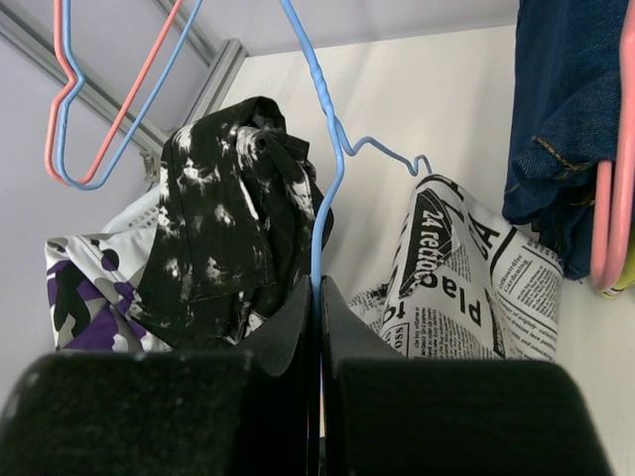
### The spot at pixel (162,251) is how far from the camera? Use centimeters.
It's about 49.2 cm away.

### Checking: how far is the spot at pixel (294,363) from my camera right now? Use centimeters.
7.5 cm.

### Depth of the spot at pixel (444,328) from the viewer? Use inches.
Approximately 9.4 in.

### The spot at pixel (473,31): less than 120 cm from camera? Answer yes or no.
yes

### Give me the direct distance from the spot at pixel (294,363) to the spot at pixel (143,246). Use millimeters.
Estimated: 513 mm.

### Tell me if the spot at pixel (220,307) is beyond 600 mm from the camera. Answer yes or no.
no

